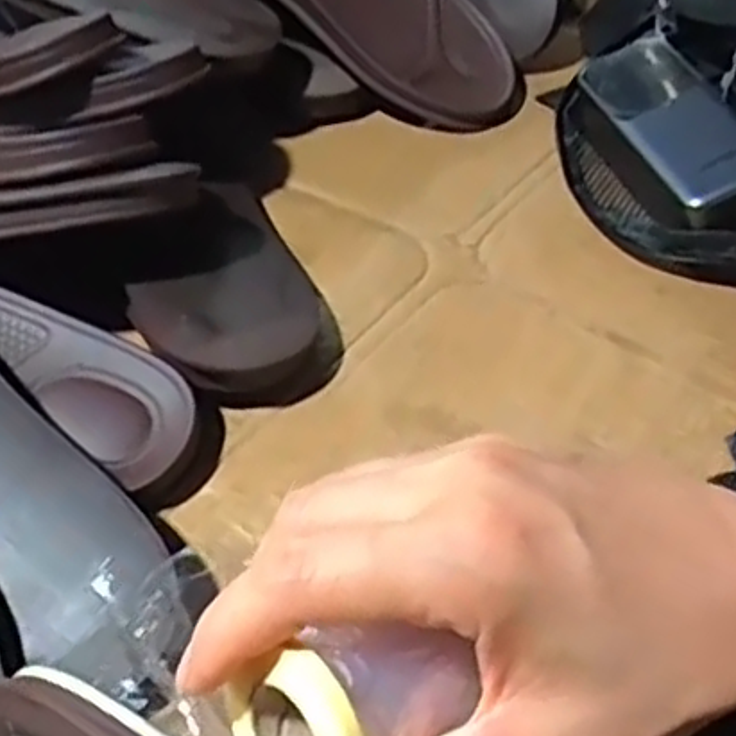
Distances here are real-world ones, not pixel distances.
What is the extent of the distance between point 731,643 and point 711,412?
0.23m

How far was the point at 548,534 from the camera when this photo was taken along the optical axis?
222mm

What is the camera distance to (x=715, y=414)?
44.9 cm

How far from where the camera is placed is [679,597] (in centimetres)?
22.8

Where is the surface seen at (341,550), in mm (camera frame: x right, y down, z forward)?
(-6, 40, 222)

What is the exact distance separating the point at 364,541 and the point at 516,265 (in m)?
0.32

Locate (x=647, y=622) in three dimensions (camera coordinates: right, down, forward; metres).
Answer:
(0.061, 0.055, 0.221)

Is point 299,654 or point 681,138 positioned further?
point 681,138

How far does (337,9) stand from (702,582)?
0.45 m

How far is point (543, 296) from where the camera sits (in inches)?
19.59

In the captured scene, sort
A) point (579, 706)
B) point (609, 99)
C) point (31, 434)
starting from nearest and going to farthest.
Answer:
point (579, 706), point (31, 434), point (609, 99)

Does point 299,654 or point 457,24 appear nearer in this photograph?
point 299,654

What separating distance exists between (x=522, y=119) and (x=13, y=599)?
0.40m

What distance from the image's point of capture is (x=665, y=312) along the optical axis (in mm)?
487

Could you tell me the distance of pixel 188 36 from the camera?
55.7cm

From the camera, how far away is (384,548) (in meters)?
0.22

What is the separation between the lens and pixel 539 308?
1.619ft

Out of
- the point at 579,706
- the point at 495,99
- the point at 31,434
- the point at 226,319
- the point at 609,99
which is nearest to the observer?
the point at 579,706

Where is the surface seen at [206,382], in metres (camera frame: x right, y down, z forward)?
(-0.070, 0.006, 0.443)

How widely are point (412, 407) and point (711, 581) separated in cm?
23.3

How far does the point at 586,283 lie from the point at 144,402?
222 millimetres

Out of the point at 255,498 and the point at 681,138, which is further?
the point at 681,138

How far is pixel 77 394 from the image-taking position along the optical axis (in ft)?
1.44
